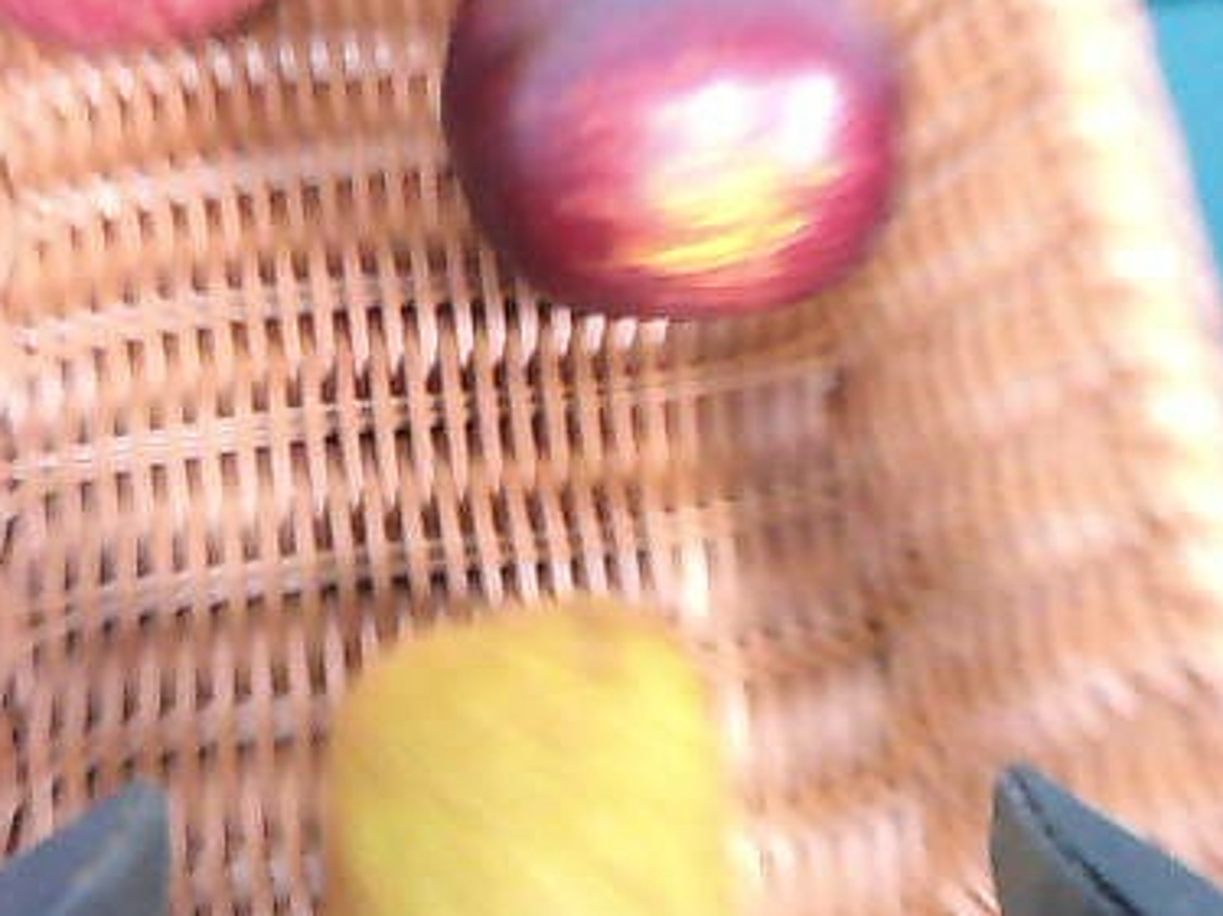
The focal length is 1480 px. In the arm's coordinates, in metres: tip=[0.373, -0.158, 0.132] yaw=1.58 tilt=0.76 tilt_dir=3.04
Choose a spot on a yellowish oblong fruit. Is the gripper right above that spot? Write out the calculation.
Yellowish oblong fruit: at (526, 898)
Spot straight below the gripper: (554, 885)
Error right in the image ≈ -0.003 m
Error up in the image ≈ -0.002 m
Image right, in the arm's axes = (cos(yaw), sin(yaw)) = (cos(1.58), sin(1.58)) = (-0.009, 1.000)
Image up, in the arm's axes = (-sin(yaw), cos(yaw)) = (-1.000, -0.009)
Move = error right · image right + error up · image up = -0.003 · (-0.009, 1.000) + (-0.002) · (-1.000, -0.009) = (0.002, -0.003) m
Target = tip + move = (0.373, -0.158) + (0.002, -0.003) = (0.375, -0.161) m
Length of the move = √(0.002² + (-0.003)²) = 0.004 m
Lined up (within 0.02 m)? 0.004 < 0.02, so yes
